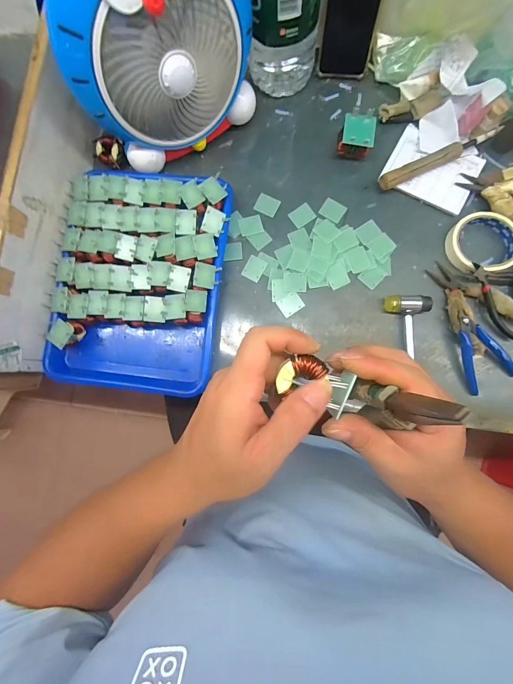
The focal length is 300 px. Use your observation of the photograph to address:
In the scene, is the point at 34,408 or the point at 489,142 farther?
the point at 34,408

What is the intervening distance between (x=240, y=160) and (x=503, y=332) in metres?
0.480

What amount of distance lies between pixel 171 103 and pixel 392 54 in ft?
1.148

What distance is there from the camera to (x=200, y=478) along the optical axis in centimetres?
21.2

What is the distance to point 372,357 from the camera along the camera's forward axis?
216 mm

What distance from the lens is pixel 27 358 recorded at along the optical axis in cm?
42.6

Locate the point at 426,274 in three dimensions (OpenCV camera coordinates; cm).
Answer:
(25.4, -10.0, 45.3)

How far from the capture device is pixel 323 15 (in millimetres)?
433

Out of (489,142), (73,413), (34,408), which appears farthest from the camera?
(73,413)

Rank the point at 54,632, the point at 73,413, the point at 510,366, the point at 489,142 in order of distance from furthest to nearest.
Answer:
the point at 73,413 > the point at 489,142 > the point at 510,366 > the point at 54,632

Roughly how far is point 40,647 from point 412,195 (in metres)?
0.646

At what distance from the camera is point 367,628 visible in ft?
0.632

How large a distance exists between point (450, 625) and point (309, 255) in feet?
1.364

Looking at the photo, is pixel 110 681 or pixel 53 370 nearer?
pixel 110 681

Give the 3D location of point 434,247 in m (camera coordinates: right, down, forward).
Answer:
(0.269, -0.143, 0.458)

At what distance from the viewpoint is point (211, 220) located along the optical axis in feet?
1.445

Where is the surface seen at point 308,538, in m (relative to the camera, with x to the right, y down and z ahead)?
(0.047, 0.174, 0.269)

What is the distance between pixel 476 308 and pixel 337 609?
42.8 centimetres

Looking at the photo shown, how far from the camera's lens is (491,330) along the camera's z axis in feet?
1.440

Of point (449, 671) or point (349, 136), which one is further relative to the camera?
point (349, 136)

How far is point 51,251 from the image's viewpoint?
44.4 centimetres

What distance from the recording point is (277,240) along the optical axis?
1.562 ft

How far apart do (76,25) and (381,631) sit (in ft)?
1.898
